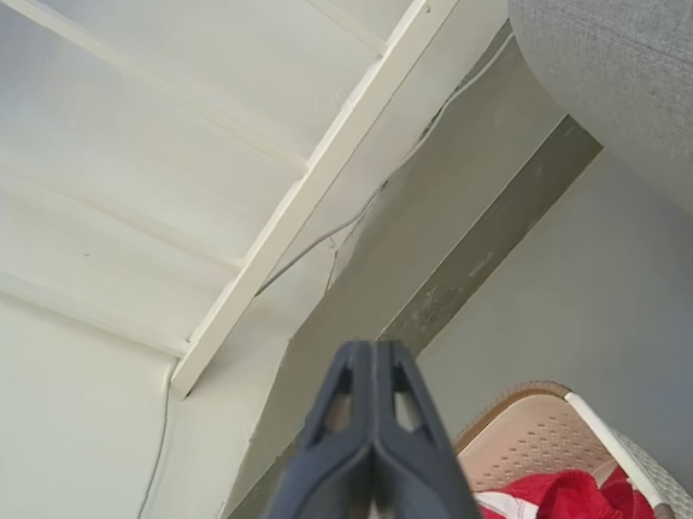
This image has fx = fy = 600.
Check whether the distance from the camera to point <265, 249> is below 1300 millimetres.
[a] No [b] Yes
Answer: b
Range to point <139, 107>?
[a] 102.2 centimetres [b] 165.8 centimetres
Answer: a
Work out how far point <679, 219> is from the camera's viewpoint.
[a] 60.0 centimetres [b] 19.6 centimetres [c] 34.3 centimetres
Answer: a
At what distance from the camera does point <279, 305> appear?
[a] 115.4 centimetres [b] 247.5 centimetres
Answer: a
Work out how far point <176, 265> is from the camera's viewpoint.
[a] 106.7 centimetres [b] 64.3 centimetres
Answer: a
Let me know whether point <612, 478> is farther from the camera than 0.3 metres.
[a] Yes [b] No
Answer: a
